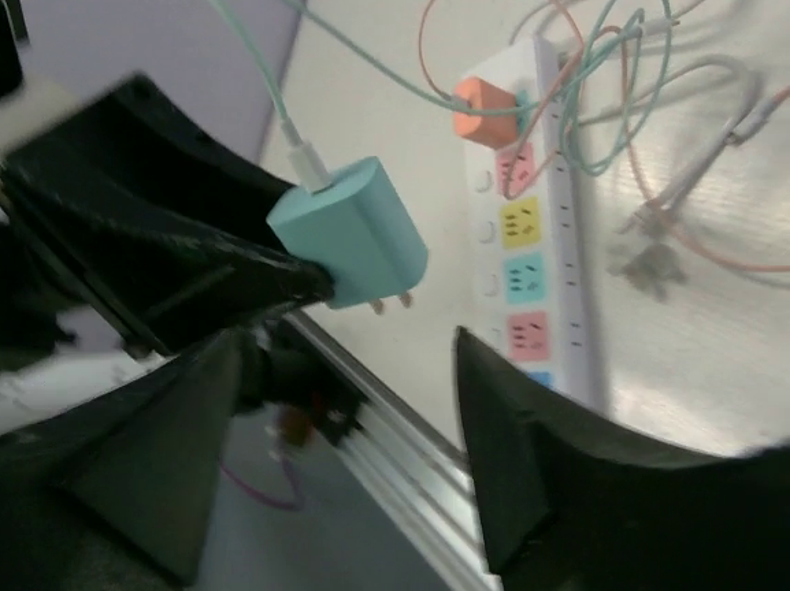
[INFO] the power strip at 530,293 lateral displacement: Right by 12.4 cm
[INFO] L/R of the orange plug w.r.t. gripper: Right
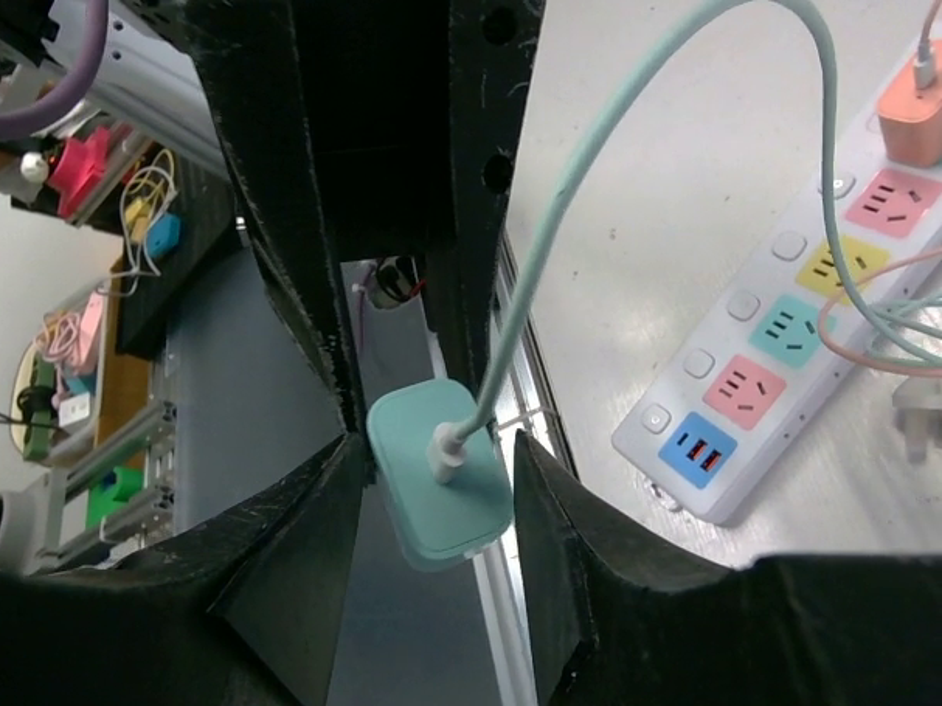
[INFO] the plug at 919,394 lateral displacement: Right by 23.1 cm
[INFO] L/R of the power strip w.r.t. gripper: Right
